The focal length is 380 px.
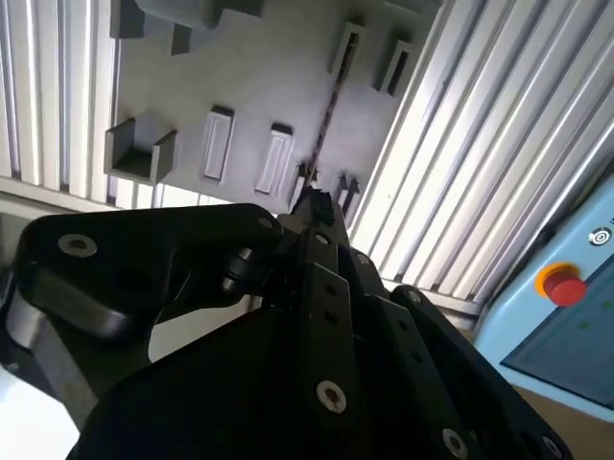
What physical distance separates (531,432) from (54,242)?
10.2 centimetres

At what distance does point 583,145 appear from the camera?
0.306 metres

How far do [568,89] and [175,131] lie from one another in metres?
0.304

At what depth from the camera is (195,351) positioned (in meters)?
0.069

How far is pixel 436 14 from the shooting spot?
0.261 meters

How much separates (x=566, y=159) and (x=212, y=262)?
0.329 m

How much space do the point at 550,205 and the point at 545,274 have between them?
0.201ft

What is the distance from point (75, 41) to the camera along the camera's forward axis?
275 mm

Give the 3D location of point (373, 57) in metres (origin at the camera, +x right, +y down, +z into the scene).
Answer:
(0.049, -0.124, 0.272)

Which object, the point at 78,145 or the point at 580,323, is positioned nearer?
the point at 78,145

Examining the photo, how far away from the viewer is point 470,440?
2.61 inches

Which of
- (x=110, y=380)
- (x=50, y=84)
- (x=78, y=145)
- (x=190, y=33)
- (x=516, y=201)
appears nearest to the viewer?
(x=110, y=380)

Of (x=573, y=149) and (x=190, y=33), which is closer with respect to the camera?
(x=190, y=33)

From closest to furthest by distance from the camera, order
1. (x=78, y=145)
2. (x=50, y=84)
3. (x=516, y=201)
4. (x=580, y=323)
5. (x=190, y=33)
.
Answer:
(x=190, y=33) → (x=50, y=84) → (x=78, y=145) → (x=516, y=201) → (x=580, y=323)

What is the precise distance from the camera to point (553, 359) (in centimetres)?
38.1

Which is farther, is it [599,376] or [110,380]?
[599,376]

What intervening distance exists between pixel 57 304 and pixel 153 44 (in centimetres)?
25.7

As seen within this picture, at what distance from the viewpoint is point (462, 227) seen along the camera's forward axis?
34.6 centimetres

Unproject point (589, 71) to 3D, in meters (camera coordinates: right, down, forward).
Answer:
(0.211, -0.118, 0.280)

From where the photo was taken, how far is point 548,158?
1.025 ft

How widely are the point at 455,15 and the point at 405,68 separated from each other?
5.5 centimetres

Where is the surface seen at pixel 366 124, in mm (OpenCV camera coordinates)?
(47, -82, 295)

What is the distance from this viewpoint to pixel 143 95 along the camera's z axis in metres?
0.285
